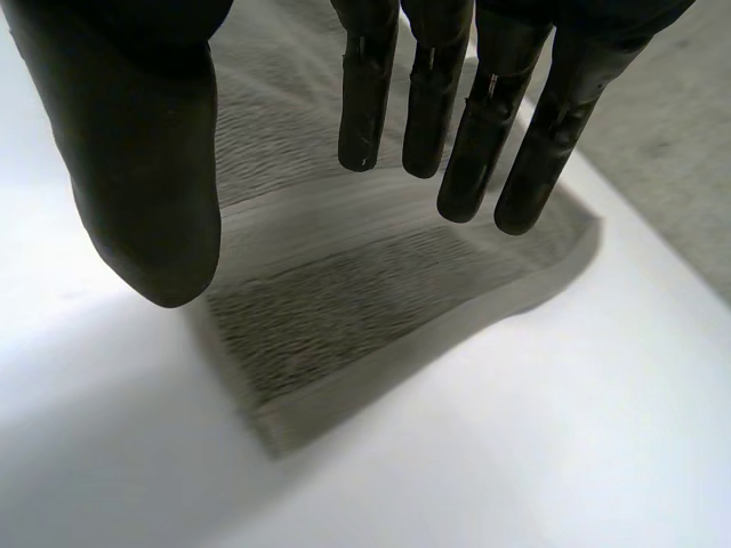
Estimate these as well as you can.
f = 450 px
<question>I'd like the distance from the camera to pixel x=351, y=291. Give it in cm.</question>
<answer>22.5cm.</answer>
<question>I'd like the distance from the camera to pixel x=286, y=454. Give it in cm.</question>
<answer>15.9cm.</answer>
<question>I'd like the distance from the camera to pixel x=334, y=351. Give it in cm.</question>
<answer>20.0cm.</answer>
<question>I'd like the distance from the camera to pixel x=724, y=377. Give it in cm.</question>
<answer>40.8cm.</answer>
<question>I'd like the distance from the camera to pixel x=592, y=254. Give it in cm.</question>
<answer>41.8cm.</answer>
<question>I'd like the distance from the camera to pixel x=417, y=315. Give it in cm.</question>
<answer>23.7cm.</answer>
